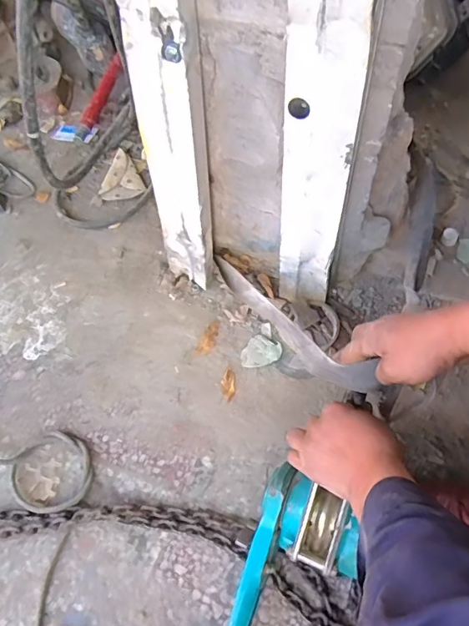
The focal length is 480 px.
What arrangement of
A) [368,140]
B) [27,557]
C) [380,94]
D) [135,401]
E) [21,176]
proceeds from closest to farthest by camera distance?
[380,94], [368,140], [27,557], [135,401], [21,176]

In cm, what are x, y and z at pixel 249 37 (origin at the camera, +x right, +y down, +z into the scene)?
(1.6, -28.7, 50.3)

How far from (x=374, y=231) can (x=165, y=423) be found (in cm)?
41.5

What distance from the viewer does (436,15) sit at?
97.2cm

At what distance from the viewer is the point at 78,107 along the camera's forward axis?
111.3 cm

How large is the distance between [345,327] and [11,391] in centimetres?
54.1

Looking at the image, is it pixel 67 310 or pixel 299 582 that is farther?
pixel 67 310

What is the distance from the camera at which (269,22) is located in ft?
1.585

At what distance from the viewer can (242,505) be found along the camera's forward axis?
0.655 m

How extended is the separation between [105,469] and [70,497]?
58 mm

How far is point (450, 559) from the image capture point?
0.305 meters

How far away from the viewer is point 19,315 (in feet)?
2.736

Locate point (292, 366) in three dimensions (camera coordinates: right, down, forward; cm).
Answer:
(9.0, 8.2, 74.6)

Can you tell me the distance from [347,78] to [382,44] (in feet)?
0.144

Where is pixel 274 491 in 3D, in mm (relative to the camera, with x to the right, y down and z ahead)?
(46, 206, 556)

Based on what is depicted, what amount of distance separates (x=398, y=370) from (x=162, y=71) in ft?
1.336

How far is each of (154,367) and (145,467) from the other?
0.156 m

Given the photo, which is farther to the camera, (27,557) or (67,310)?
(67,310)

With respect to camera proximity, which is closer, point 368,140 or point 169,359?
point 368,140

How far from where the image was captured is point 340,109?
492mm

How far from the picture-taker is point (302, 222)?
641 millimetres

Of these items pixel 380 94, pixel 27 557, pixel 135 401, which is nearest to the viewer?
pixel 380 94

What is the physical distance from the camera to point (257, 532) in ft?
1.812
